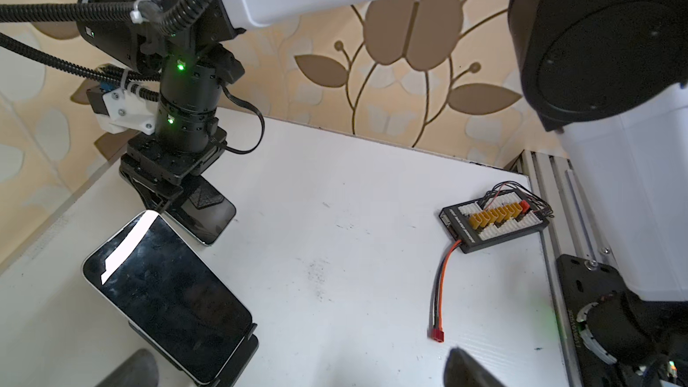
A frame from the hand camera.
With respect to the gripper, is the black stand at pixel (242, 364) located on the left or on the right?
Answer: left
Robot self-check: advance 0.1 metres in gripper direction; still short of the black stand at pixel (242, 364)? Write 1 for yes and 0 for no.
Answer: 1
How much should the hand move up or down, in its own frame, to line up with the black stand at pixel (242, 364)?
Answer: down 0.211 metres
